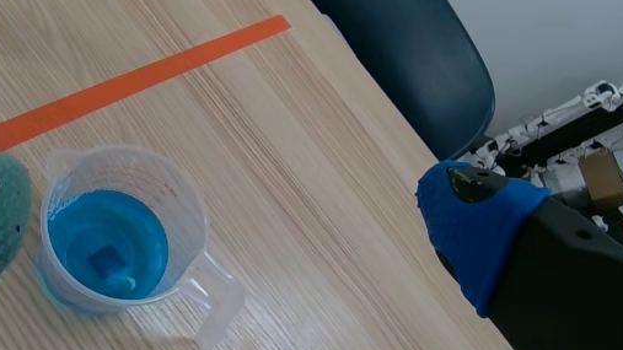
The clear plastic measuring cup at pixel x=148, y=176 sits 30.5 cm from the camera.
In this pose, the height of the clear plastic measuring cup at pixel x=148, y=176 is 8.3 cm.
